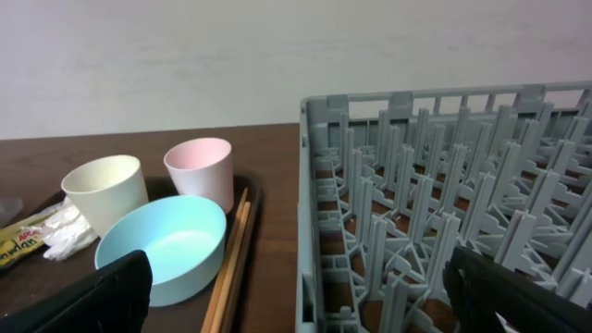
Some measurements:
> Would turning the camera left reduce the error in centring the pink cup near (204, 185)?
yes
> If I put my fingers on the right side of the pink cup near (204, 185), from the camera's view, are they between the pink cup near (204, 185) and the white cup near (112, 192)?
no
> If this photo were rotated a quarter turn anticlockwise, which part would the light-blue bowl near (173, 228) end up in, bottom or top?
bottom
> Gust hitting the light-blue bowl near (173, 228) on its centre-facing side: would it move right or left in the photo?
left
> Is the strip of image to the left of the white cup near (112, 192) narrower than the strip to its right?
yes
